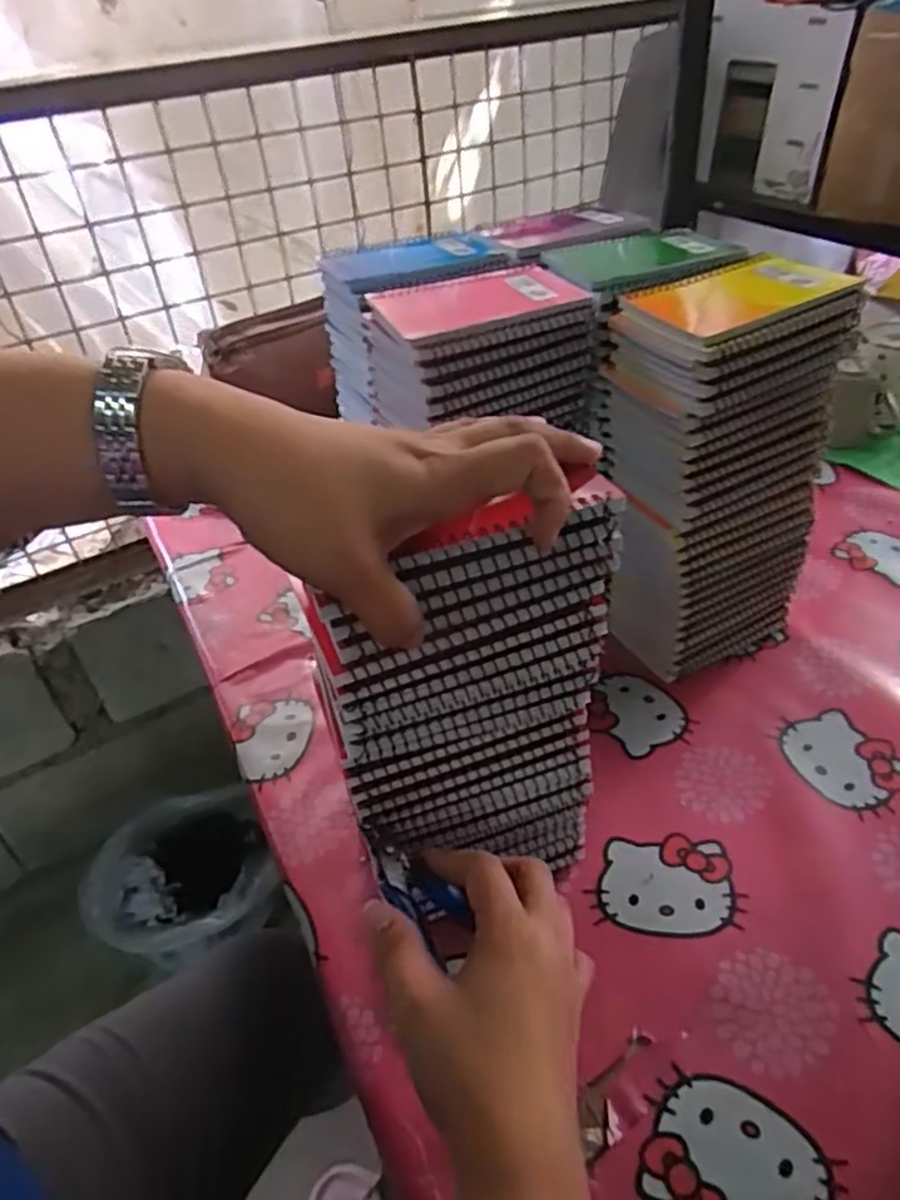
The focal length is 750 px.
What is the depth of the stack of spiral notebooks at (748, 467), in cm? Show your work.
Edge pixels: (761, 255), (665, 682)
Actual span ≈ 33.1 cm
Span in the image = √((761 - 665)² + (682 - 255)²) = 438 px
Distance from the camera = focal length × actual span / span in the image = 750 × 33.1 / 438 = 56.7 cm
